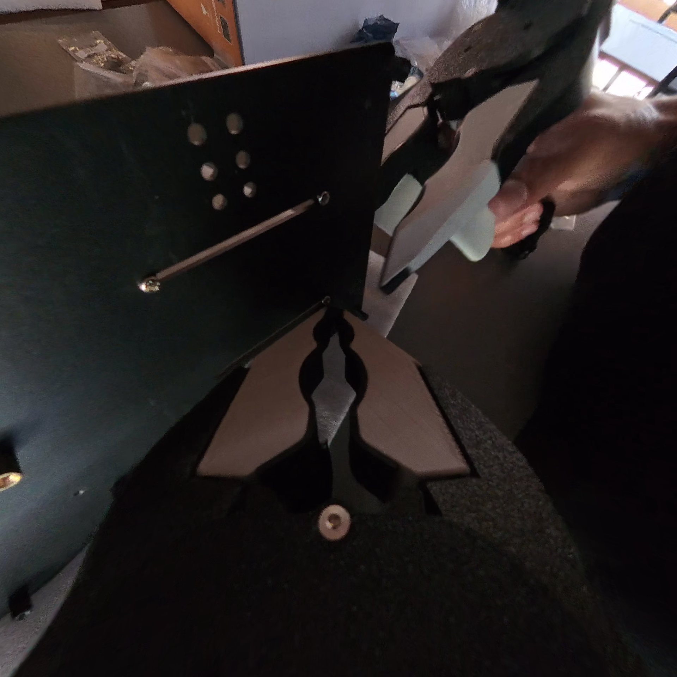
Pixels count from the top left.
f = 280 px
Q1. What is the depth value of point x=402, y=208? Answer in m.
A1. 0.180

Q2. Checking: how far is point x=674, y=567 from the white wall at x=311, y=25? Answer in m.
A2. 0.467

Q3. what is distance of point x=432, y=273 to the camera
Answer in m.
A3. 0.219

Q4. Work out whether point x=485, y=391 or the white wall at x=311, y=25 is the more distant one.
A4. white wall at x=311, y=25

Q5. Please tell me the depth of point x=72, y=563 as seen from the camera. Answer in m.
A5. 0.126

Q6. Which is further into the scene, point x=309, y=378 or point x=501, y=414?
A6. point x=501, y=414

